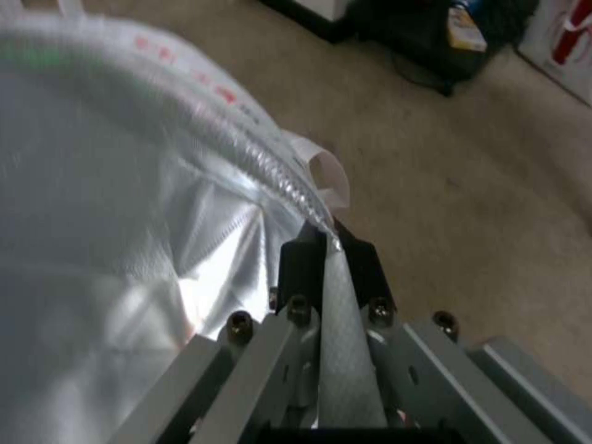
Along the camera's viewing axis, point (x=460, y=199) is 638 mm out.
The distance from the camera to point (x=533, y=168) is 708 mm.
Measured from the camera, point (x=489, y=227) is 599 mm away.
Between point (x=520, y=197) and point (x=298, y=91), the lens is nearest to point (x=520, y=197).
